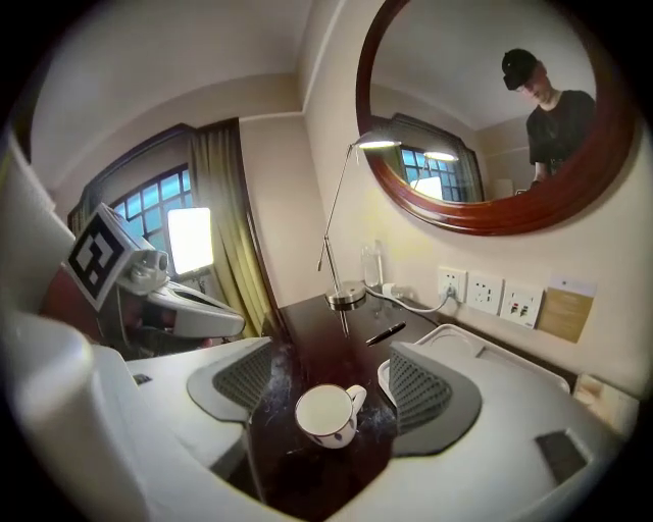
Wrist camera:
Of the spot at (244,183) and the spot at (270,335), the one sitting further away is the spot at (244,183).
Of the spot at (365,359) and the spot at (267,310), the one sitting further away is the spot at (267,310).
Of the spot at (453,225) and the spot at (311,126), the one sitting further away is the spot at (311,126).
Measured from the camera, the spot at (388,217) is 22.5 inches away.
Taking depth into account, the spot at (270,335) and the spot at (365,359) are 13.4 inches apart.
